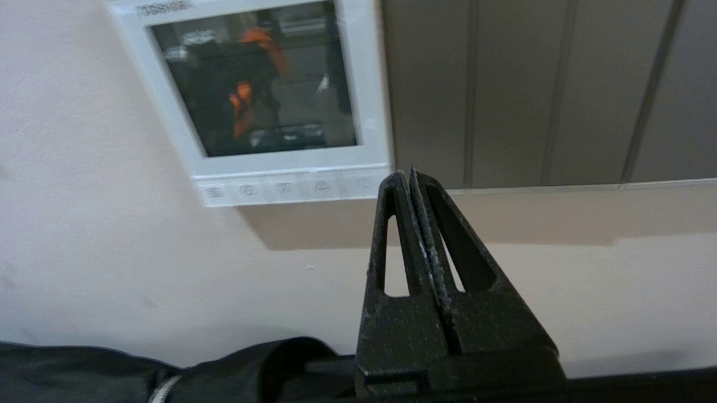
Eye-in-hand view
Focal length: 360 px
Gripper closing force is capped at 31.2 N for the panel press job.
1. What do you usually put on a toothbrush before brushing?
Toothpaste
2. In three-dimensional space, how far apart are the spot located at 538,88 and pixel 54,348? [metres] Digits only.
0.351
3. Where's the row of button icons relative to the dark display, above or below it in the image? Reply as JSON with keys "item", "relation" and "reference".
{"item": "row of button icons", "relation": "below", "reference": "dark display"}
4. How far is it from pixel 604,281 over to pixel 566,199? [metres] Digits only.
0.061
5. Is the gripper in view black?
Yes, it's black.
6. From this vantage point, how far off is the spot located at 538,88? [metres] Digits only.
0.114
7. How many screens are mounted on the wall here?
There is one screen on the wall.
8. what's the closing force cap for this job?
The closing force is capped at 31.2 N.
